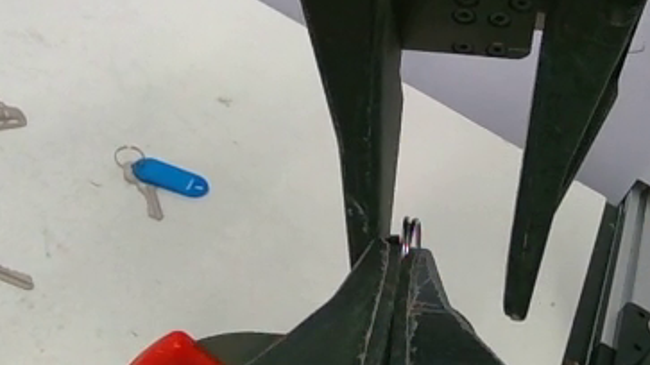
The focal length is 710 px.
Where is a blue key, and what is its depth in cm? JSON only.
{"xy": [156, 172], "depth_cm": 45.7}
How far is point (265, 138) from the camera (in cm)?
54.1
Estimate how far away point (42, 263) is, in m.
0.376
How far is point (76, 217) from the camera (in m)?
0.408
